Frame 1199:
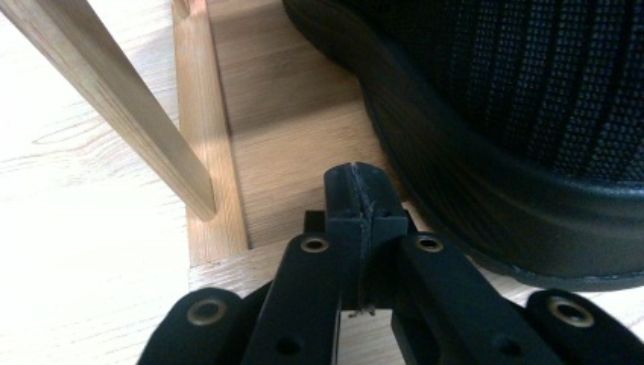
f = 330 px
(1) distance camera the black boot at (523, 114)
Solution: 6.7 cm
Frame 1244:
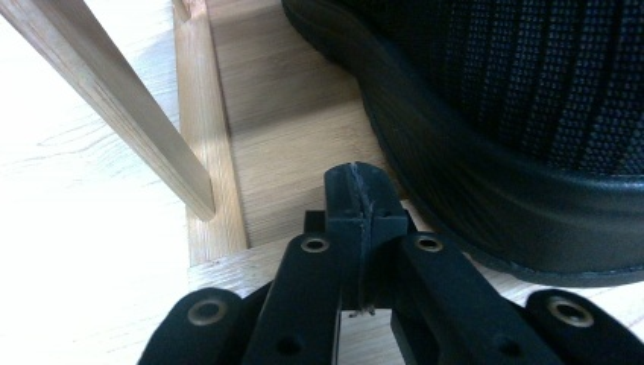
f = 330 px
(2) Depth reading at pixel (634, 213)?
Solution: 6.4 cm
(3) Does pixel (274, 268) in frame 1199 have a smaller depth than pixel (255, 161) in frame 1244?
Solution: yes
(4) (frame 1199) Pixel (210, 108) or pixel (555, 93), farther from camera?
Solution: pixel (210, 108)
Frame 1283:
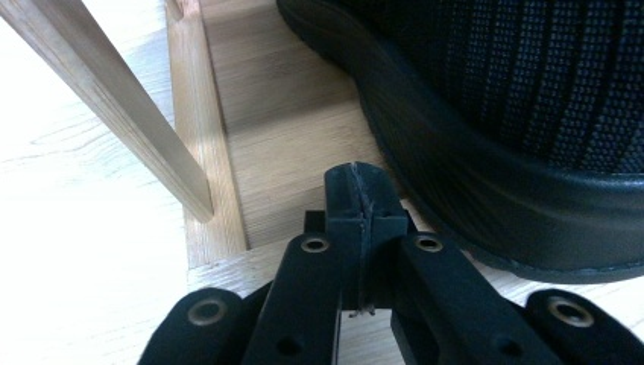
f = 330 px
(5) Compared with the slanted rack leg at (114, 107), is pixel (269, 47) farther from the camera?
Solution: yes
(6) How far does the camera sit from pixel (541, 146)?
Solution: 6.7 cm
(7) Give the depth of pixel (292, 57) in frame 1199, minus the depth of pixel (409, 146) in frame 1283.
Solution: 6.9 cm
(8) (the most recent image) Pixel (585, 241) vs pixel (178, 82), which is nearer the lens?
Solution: pixel (585, 241)
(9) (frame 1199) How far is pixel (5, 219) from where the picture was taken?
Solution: 13.6 cm
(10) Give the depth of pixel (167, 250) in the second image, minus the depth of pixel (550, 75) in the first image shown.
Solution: 6.2 cm
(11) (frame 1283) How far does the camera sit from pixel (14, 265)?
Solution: 12.5 cm
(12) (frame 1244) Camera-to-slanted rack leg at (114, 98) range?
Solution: 6.9 cm
